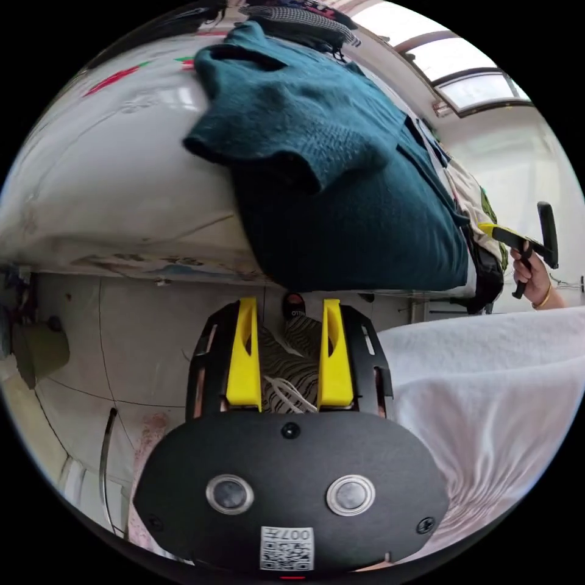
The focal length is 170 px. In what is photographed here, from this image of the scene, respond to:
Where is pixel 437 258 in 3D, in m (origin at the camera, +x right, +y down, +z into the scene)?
(0.217, -0.060, 0.206)

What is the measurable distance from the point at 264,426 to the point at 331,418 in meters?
0.023

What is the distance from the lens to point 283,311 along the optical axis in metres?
1.051

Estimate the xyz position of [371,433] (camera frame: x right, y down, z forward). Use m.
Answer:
(0.026, 0.046, 0.044)

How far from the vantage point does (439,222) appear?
0.581 ft

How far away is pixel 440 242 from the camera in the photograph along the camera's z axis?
0.638ft

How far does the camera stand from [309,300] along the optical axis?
105.9 cm

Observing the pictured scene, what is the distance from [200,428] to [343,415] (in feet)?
0.164

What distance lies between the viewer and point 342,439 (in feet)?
0.140

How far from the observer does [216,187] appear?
0.321 feet

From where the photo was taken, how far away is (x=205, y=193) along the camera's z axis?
0.098m

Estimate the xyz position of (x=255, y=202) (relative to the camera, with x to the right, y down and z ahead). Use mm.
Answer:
(-31, -71, 114)

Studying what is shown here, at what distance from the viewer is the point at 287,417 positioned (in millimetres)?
49

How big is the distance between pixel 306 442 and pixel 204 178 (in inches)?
5.91

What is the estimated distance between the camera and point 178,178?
0.082 metres
